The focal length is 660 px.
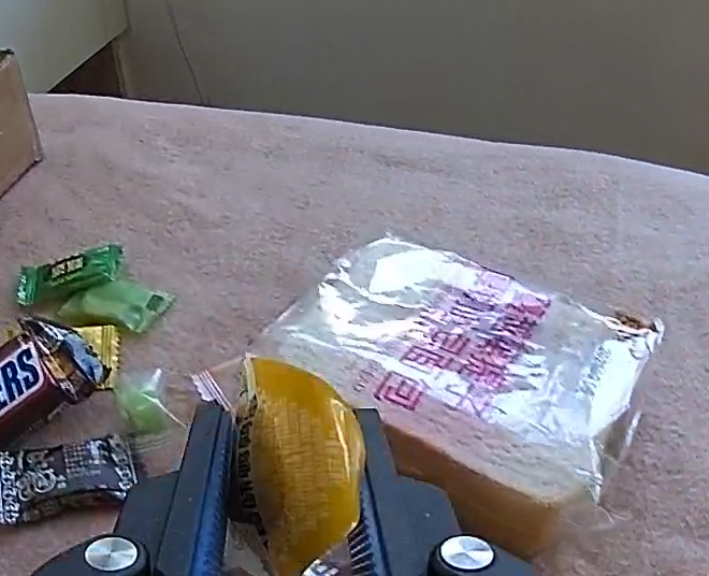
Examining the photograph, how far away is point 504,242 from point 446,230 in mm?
26

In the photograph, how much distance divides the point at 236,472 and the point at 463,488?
88 mm

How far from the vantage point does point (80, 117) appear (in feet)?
1.181

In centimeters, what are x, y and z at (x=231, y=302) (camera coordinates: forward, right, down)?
(25.6, -4.8, 0.6)

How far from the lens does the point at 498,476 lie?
16.6 centimetres

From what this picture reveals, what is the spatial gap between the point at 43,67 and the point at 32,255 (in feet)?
1.619

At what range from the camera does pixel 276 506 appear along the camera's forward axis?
0.093 m

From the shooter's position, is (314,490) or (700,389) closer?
(314,490)

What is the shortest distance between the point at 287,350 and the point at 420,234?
11.1 centimetres

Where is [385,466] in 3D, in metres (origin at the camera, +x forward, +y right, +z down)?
(0.101, 0.005, 0.028)

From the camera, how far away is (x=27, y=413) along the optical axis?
19.8cm

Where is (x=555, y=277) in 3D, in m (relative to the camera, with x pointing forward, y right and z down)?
(0.266, 0.083, -0.004)

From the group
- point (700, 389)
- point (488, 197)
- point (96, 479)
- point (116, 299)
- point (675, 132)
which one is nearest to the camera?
point (96, 479)

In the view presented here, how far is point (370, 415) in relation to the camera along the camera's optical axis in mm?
116

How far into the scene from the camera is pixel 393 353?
189mm

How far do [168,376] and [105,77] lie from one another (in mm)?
724

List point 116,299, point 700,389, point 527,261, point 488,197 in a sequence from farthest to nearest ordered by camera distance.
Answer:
1. point 488,197
2. point 527,261
3. point 116,299
4. point 700,389

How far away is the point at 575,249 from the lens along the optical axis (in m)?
0.278

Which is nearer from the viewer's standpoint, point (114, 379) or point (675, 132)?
point (114, 379)

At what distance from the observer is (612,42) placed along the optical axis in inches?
25.69

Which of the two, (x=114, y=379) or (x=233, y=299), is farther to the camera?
(x=233, y=299)

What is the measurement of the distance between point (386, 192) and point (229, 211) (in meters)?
0.073

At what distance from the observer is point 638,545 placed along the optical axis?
18.0 cm
